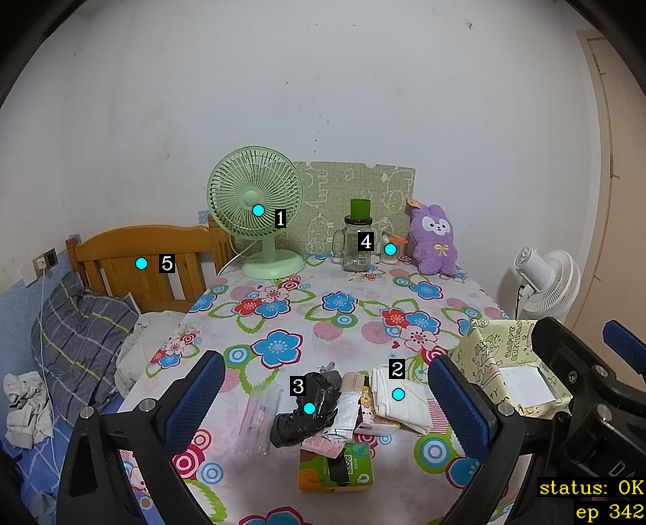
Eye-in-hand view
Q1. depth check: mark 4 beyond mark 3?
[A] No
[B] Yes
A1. B

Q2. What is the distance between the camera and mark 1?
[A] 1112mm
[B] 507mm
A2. B

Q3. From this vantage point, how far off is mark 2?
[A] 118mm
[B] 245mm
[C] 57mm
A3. B

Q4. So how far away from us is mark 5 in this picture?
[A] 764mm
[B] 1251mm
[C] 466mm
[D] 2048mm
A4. A

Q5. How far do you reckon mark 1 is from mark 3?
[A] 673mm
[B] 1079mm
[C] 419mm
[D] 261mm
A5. C

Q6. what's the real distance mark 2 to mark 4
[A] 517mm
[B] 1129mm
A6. A

